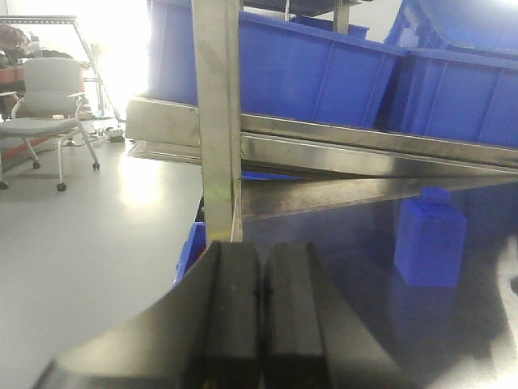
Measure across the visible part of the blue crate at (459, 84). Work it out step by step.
Actual span ≈ 14.7 cm
Edges: (452, 139), (464, 54)
Span in the image = √((464 − 452)² + (139 − 54)²) = 86 px
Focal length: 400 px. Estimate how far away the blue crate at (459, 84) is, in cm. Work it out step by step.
Depth = focal length × actual span / span in the image = 400 × 14.7 / 86 = 68.4 cm
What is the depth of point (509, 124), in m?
0.72
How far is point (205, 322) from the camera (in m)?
0.08
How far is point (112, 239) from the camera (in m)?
2.03
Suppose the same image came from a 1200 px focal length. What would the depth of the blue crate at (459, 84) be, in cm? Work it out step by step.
Depth = focal length × actual span / span in the image = 1200 × 14.7 / 86 = 205.1 cm
